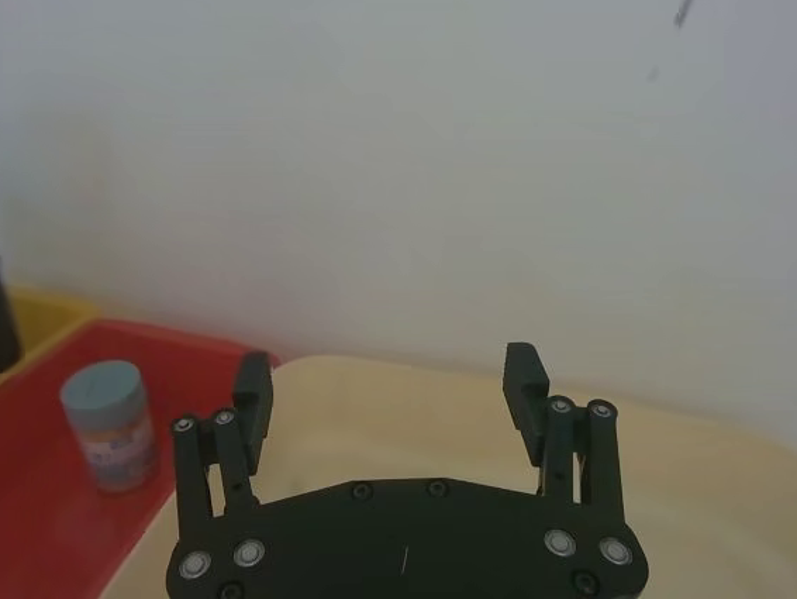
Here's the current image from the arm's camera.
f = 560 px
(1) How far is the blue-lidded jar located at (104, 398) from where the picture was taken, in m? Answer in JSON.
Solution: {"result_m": 0.356}
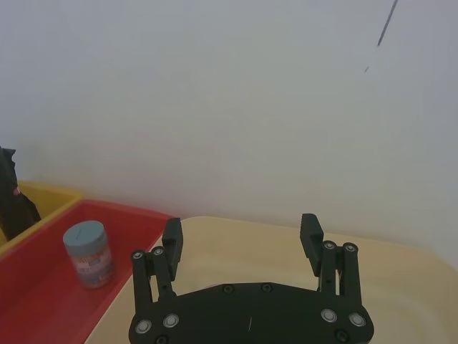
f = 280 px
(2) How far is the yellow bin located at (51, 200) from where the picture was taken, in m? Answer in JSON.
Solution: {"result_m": 0.482}
